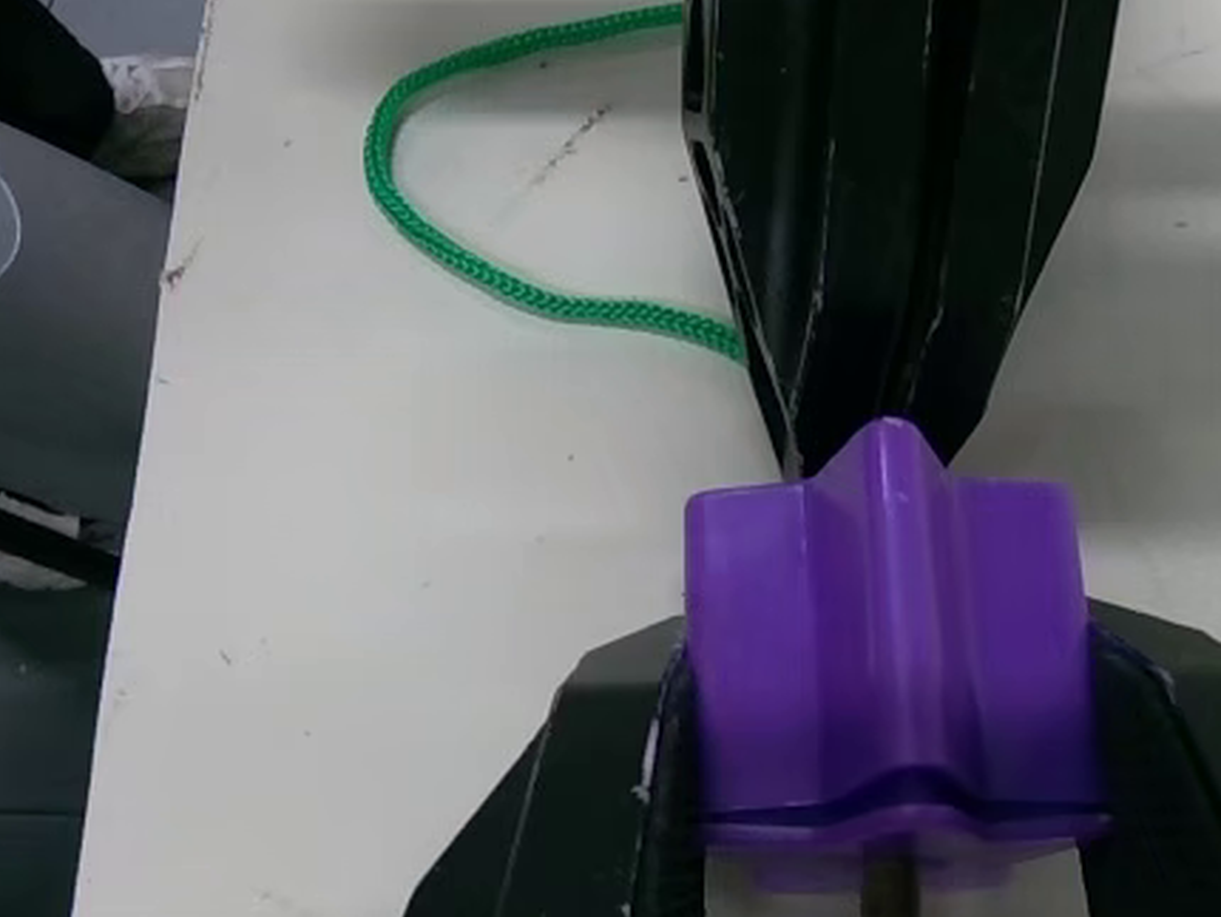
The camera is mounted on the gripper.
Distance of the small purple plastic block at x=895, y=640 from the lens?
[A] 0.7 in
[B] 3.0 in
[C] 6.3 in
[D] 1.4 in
B
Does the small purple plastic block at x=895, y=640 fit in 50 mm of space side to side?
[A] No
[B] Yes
B
